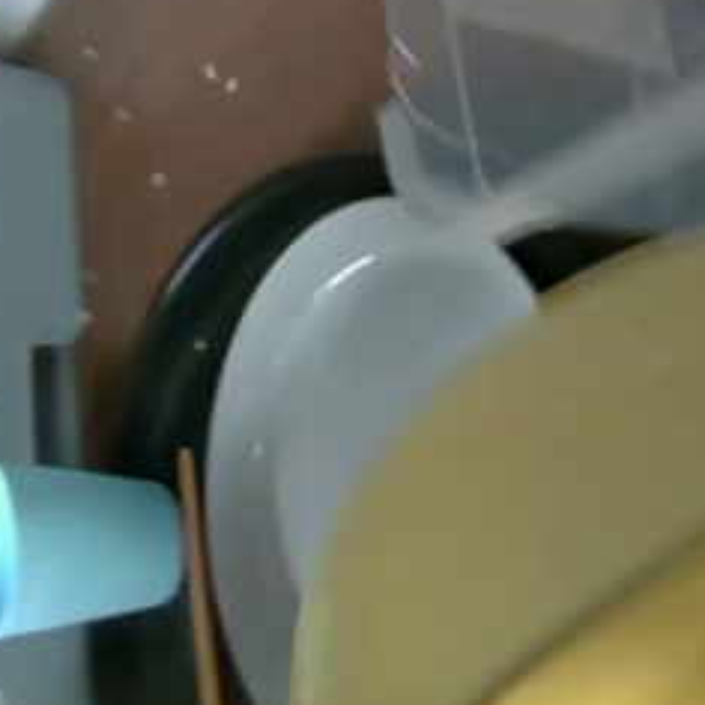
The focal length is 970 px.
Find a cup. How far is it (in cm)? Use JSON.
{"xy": [67, 533], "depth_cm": 39.7}
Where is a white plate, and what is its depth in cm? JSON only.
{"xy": [386, 297], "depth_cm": 32.0}
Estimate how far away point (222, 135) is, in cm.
42.1
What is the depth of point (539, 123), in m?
0.163
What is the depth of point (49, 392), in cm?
54.1
